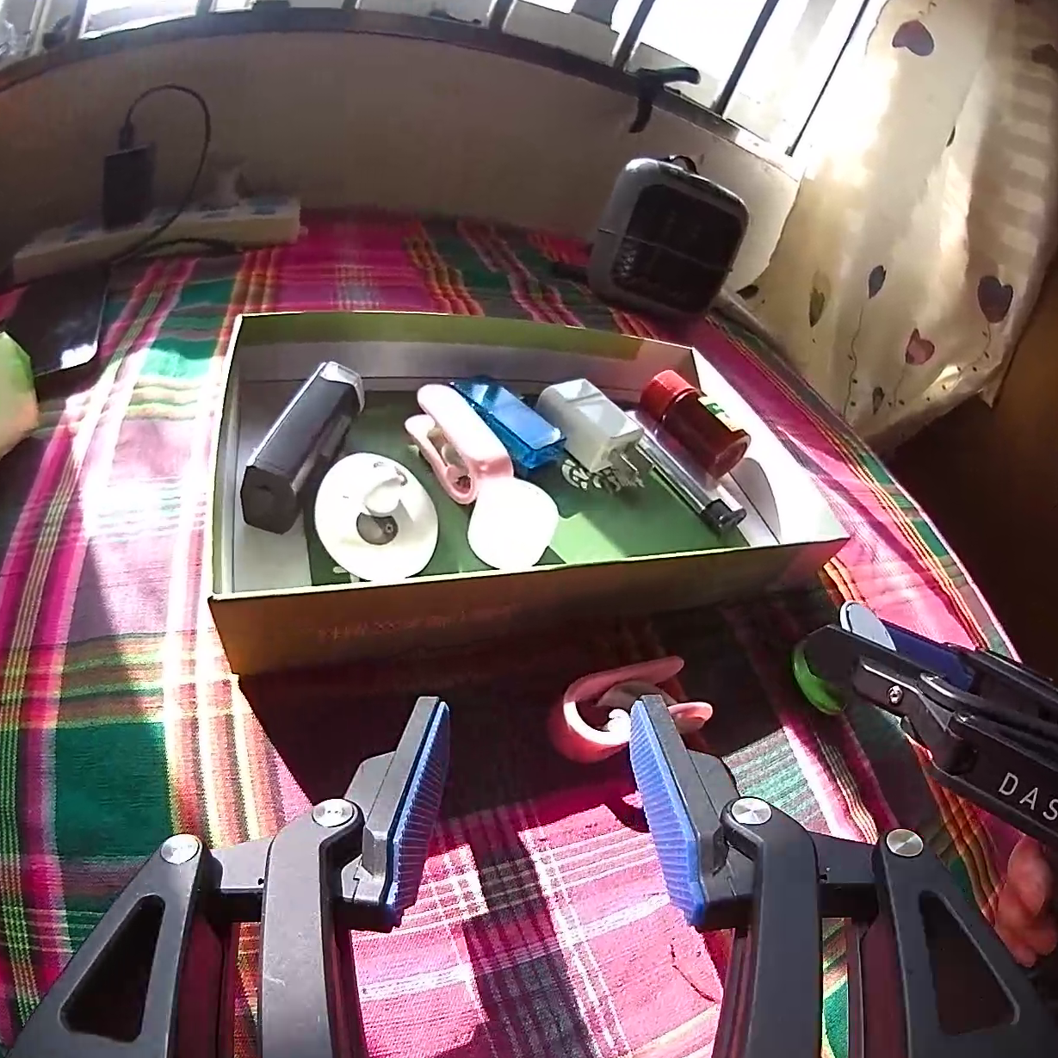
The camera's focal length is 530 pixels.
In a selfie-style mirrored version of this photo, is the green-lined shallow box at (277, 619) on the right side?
yes
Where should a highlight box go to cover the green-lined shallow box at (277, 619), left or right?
left
